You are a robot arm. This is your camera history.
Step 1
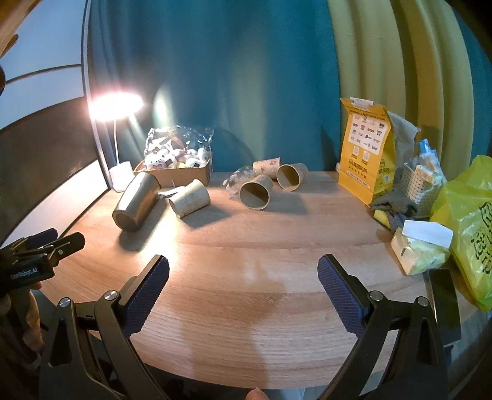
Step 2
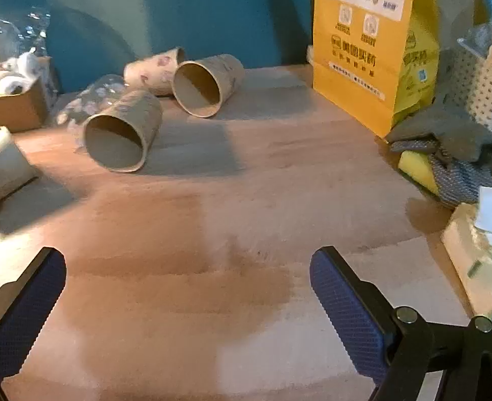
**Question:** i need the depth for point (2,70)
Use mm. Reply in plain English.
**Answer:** Around 336 mm.

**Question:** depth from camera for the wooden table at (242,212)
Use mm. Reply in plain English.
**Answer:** The wooden table at (242,212) sits about 272 mm away.

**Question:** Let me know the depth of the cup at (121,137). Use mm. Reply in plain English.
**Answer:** I'd estimate 335 mm.

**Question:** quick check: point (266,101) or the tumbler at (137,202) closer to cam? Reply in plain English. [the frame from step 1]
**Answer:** The tumbler at (137,202) is in front.

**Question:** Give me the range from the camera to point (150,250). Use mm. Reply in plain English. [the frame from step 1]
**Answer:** It's roughly 342 mm from the lens.

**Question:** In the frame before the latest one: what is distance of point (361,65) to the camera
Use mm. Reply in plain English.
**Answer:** It's about 384 mm away.

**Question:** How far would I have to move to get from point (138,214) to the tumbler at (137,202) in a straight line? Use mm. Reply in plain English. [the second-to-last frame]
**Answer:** approx 30 mm

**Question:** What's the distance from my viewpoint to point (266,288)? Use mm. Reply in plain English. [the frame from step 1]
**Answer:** 270 mm from the camera.

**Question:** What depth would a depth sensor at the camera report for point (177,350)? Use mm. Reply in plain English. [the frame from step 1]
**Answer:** The depth is 183 mm.

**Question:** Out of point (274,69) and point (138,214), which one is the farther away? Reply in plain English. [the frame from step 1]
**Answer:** It's point (274,69).

